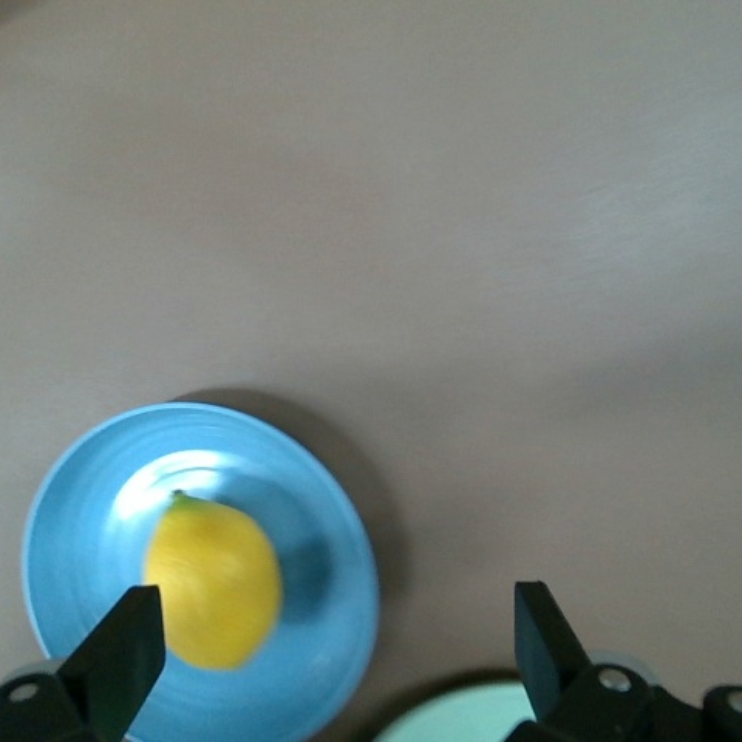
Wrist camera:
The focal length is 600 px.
Judging from the image, how far is the blue plate at (81, 524) from the lemon at (212, 585)?
(a) 4.8 cm
(b) 10.2 cm
(b) 10.2 cm

depth from camera for the lemon
(a) 15.4 cm
(b) 26.7 cm
(c) 46.3 cm
(b) 26.7 cm

Would you say the lemon is wider than 3 cm?
(a) No
(b) Yes
(b) Yes

